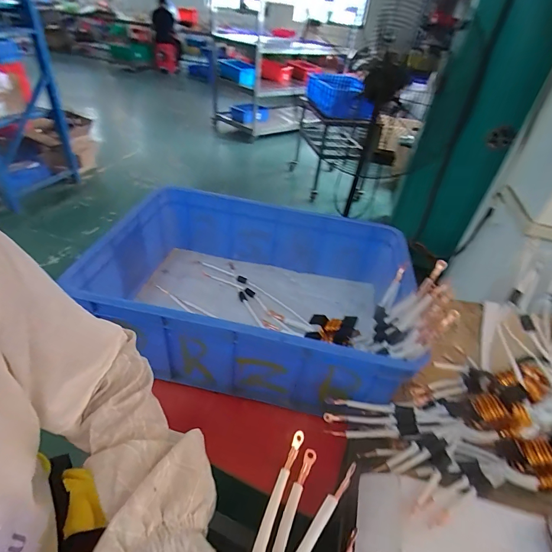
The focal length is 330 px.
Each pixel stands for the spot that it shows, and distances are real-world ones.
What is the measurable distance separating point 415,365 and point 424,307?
0.311ft

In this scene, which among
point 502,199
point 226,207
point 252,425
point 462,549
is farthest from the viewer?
point 502,199

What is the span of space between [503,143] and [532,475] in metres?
1.768

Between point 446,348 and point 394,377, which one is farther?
point 446,348

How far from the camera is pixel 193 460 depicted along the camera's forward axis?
0.286 metres

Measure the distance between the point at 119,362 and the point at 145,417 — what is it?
0.060 meters

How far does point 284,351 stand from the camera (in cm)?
52.4

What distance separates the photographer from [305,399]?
1.962 feet

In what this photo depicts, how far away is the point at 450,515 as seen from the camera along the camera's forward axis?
17.29 inches

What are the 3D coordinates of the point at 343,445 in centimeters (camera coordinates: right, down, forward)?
(10.5, 26.6, 52.1)

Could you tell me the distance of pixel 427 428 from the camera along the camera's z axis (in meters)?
0.532

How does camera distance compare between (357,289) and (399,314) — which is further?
(357,289)

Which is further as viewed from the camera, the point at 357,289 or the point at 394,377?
the point at 357,289

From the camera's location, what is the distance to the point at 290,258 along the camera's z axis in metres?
0.899

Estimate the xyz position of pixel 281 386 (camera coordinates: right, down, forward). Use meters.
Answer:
(0.009, 0.201, 0.604)

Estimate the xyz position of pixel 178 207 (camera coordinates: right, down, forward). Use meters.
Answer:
(-0.251, -0.176, 0.859)

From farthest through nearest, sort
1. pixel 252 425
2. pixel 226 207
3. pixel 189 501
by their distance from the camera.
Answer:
pixel 226 207, pixel 252 425, pixel 189 501

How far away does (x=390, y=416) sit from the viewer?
1.813ft

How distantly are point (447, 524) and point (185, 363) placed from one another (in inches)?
17.92

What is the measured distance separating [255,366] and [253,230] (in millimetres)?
383

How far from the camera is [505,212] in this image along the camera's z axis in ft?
4.513

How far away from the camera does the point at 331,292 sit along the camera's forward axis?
0.866 metres

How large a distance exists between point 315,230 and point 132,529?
0.688 m
